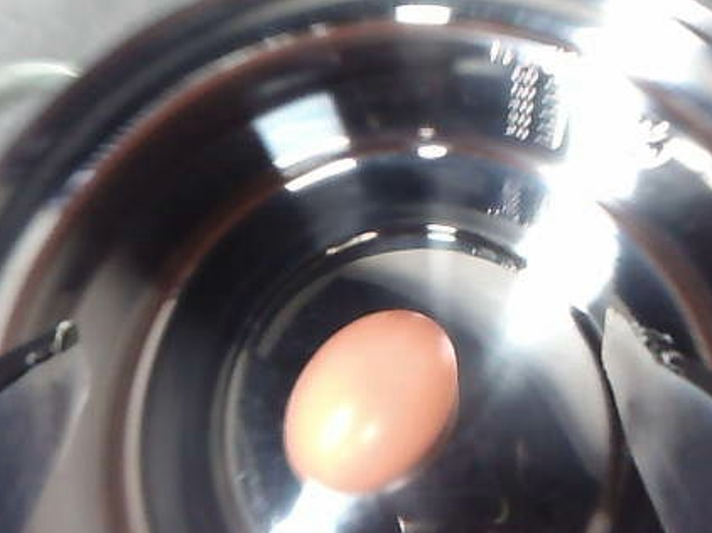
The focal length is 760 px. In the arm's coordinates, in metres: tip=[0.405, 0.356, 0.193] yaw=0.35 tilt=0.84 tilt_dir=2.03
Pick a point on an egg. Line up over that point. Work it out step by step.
Egg: at (372, 400)
Spot straight below the gripper: (383, 427)
Error right in the image ≈ -0.003 m
Error up in the image ≈ 0.007 m
Image right, in the arm's axes = (cos(yaw), sin(yaw)) = (cos(0.35), sin(0.35)) = (0.939, 0.343)
Image up, in the arm's axes = (-sin(yaw), cos(yaw)) = (-0.343, 0.939)
Move = error right × image right + error up × image up = -0.003 × (0.939, 0.343) + 0.007 × (-0.343, 0.939) = (-0.005, 0.006) m
Target = tip + move = (0.405, 0.356) + (-0.005, 0.006) = (0.400, 0.362) m
Distance to move = √((-0.005)² + 0.006²) = 0.008 m
Lined up already (within 0.02 m)? 0.008 < 0.02, so yes
